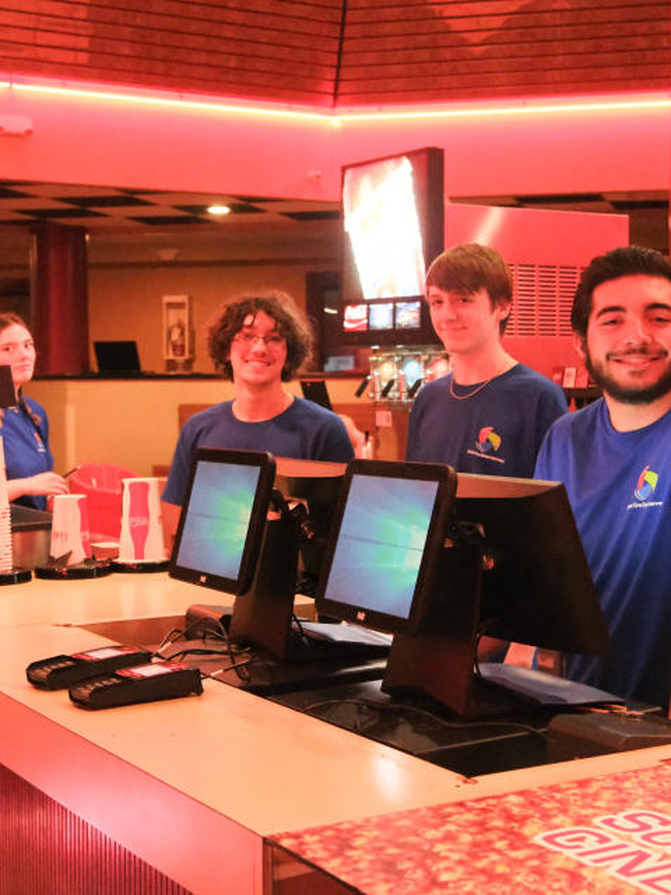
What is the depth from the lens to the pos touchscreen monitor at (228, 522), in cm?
241.4
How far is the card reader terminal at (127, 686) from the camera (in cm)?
201.6
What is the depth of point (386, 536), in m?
1.96
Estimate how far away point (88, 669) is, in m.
2.09
